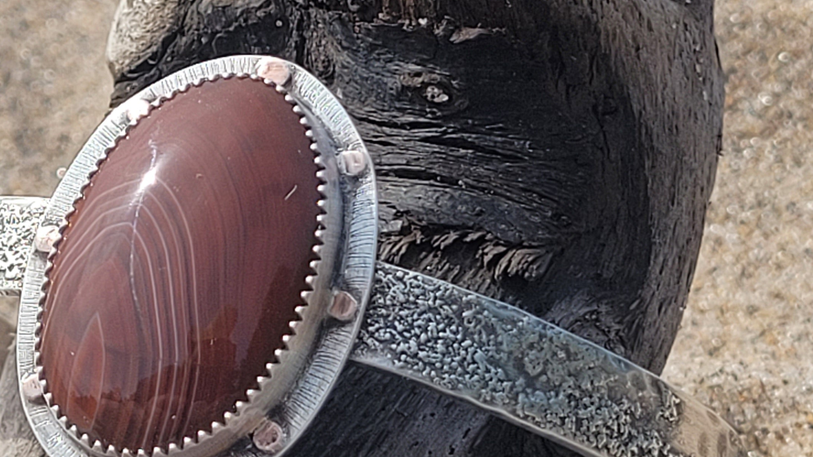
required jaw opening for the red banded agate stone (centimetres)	1.7
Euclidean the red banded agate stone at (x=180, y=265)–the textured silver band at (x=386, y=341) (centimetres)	1.5
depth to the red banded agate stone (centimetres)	13.0
